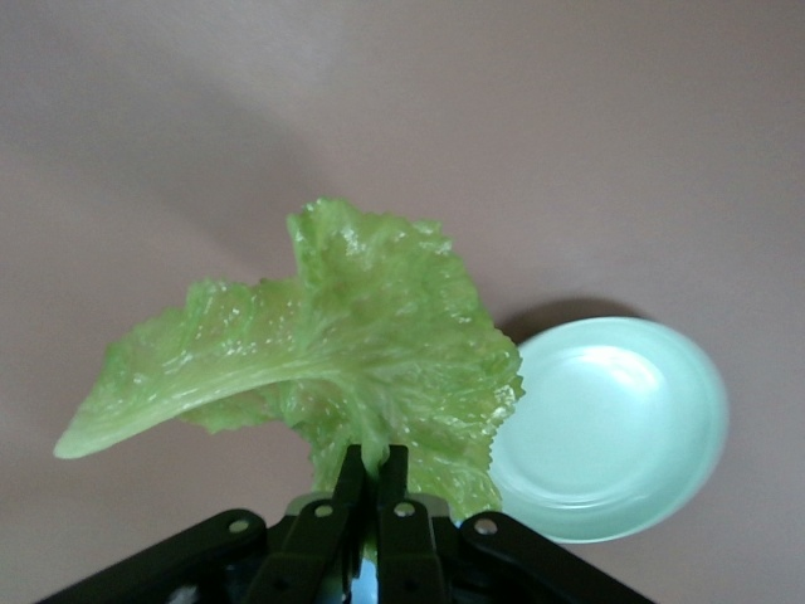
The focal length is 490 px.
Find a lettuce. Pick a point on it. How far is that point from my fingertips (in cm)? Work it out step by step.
Where the fingertips would meet: pixel (375, 491), depth ≈ 16.4 cm
Lettuce: pixel (330, 357), depth ≈ 15.5 cm
Forward = object depth - fingertip depth = 15.5 - 16.4 = -0.9 cm
Right of the fingertips ≈ -1.4 cm
Down from the fingertips ≈ -4.6 cm
Distance = √(forward² + right² + down²) = √((-0.9)² + (-1.4)² + (-4.6)²) = 4.9 cm
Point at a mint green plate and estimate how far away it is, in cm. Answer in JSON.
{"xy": [611, 428], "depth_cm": 39.4}
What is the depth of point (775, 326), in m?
0.38
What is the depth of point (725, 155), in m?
0.34
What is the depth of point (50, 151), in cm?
33.4
